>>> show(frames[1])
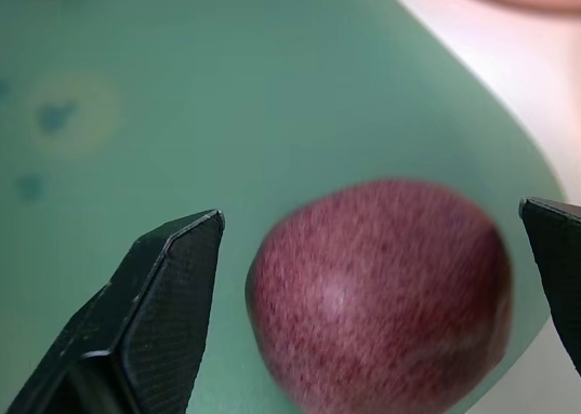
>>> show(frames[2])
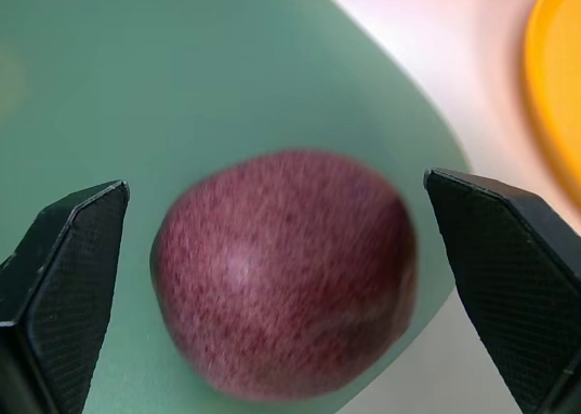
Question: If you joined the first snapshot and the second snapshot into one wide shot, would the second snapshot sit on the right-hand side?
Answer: yes

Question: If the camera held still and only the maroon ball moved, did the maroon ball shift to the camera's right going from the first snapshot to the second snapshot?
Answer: no

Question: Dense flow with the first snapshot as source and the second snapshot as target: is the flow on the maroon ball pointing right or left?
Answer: left

